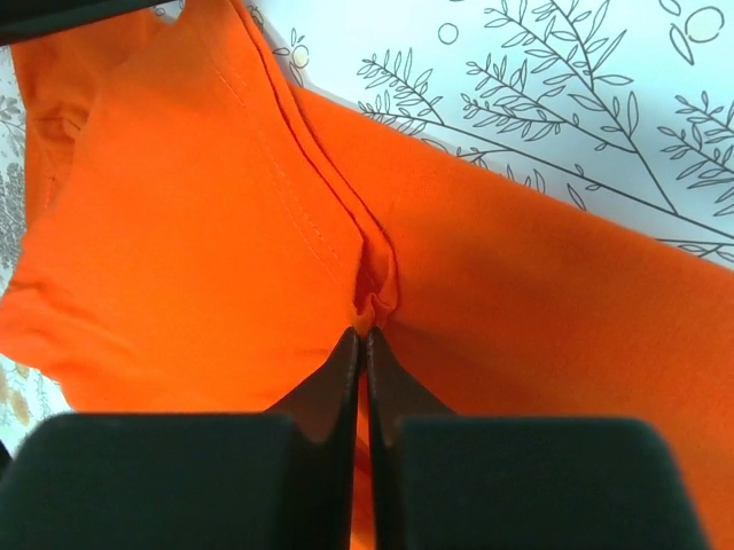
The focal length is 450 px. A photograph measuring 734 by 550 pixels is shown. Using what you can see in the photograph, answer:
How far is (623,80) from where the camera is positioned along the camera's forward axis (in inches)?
4.34

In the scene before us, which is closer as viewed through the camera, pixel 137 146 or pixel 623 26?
pixel 623 26

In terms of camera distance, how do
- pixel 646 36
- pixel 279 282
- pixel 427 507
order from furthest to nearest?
1. pixel 279 282
2. pixel 646 36
3. pixel 427 507

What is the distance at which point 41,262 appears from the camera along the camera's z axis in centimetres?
25.2

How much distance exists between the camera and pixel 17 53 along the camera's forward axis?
213mm

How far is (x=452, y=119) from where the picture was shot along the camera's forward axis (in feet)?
0.440

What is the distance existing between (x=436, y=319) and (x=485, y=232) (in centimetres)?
3.1

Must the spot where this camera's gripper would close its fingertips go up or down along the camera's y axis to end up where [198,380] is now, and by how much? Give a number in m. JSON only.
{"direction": "down", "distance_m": 0.027}

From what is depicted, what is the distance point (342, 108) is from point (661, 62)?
8.9 centimetres

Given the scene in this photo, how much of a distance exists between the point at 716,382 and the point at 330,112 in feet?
0.435

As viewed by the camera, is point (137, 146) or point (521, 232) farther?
point (137, 146)

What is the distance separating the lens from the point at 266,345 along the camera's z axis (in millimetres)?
178

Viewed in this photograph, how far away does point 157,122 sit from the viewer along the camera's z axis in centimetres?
18.3

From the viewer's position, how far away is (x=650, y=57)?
0.107 meters

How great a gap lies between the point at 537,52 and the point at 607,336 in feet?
0.255

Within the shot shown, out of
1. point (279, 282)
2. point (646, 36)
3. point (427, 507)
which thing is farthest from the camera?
point (279, 282)

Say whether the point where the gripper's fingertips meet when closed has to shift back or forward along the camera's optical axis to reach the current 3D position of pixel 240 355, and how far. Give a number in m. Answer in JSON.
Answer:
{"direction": "forward", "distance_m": 0.038}

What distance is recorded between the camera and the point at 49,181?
247mm

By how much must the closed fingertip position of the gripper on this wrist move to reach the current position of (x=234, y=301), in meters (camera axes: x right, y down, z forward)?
(-0.053, -0.010, 0.035)

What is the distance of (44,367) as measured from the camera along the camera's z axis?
10.61 inches

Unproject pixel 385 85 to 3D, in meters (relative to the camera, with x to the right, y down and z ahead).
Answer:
(0.006, -0.062, 0.143)

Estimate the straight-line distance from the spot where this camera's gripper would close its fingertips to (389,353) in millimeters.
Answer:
32

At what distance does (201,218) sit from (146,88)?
0.057m

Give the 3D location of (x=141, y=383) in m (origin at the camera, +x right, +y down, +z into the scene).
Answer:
(-0.115, 0.053, 0.229)

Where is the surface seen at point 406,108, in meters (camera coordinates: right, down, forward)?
(0.012, -0.054, 0.141)
